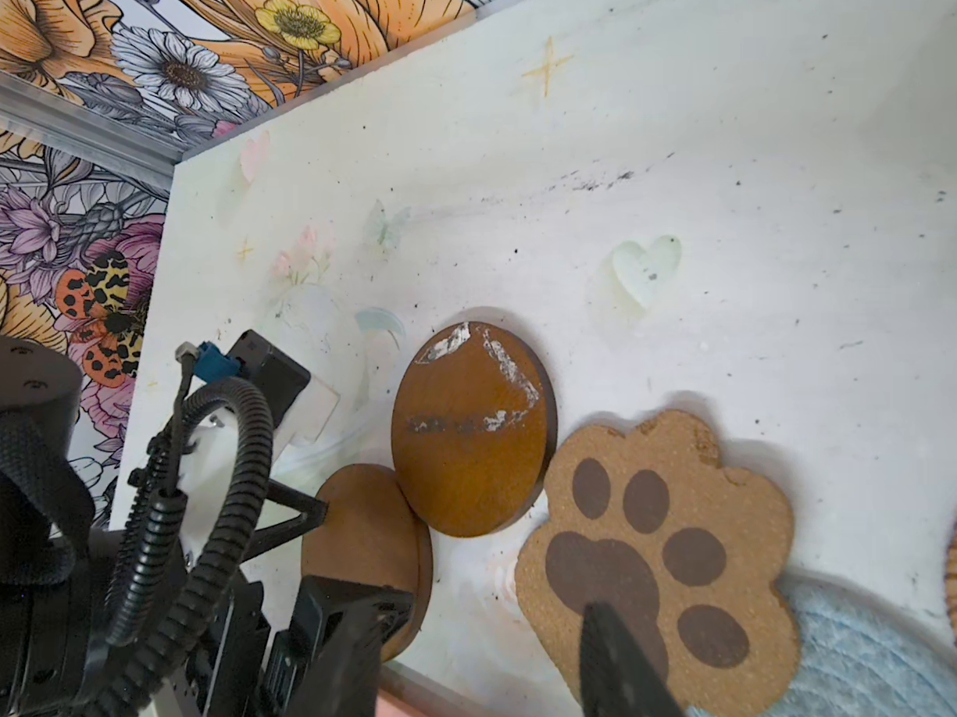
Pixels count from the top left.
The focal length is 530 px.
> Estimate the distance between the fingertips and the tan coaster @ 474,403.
190 mm
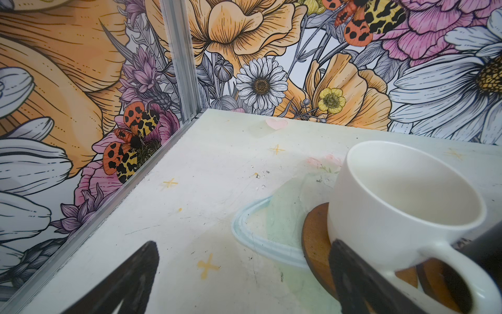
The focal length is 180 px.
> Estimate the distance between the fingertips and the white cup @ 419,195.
157 mm
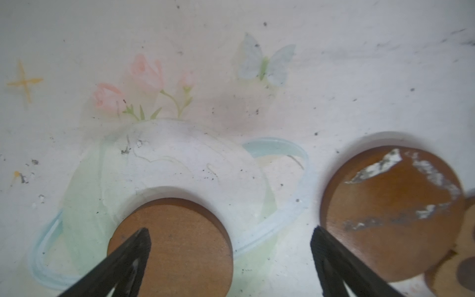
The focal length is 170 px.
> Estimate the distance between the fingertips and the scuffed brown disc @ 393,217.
143 mm
